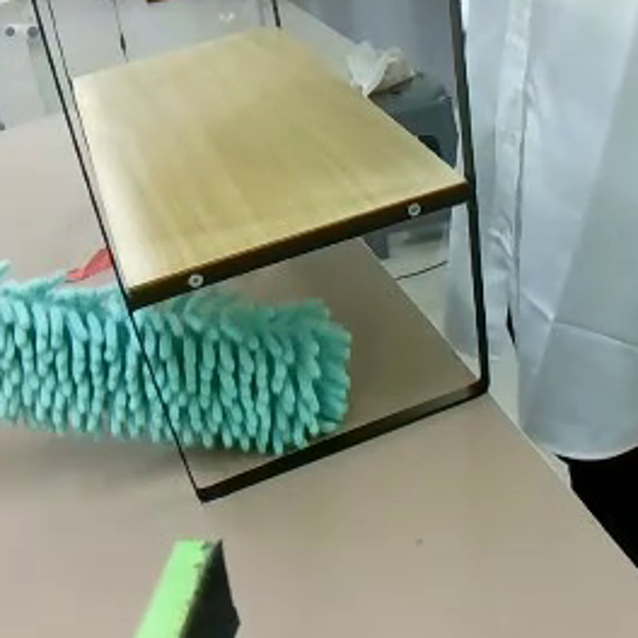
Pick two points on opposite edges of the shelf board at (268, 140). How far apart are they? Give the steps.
True size: about 19.7 cm
Edges: (98, 196), (374, 106)
Size in pixels = sqrt((374 - 98)^2 + (196 - 106)^2) = 290 px
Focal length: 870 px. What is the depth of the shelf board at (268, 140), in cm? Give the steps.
Distance from the camera = focal length * true size / size in pixels = 870 * 19.7 / 290 = 59.1 cm
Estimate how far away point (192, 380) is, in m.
0.53
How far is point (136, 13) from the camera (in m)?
4.90
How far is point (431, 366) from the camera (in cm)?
61.7
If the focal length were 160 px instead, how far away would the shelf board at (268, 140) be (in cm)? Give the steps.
Distance from the camera = focal length * true size / size in pixels = 160 * 19.7 / 290 = 10.9 cm
